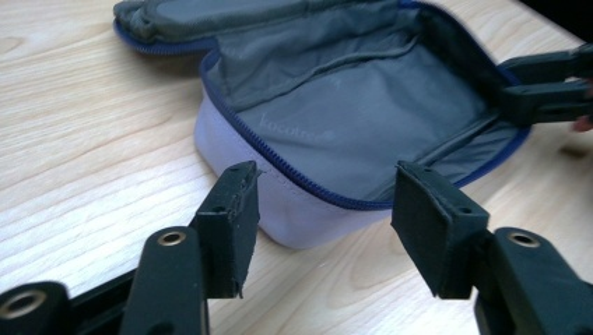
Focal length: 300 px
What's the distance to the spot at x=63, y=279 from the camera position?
approx. 11.8 cm

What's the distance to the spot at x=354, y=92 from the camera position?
approx. 21.1 cm

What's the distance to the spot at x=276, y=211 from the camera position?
approx. 12.0 cm

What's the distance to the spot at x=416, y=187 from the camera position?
approx. 8.4 cm

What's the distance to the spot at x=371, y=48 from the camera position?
approx. 23.5 cm

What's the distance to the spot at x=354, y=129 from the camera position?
approx. 19.4 cm

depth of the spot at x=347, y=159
approx. 17.9 cm

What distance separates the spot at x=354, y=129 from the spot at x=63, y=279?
approx. 16.4 cm

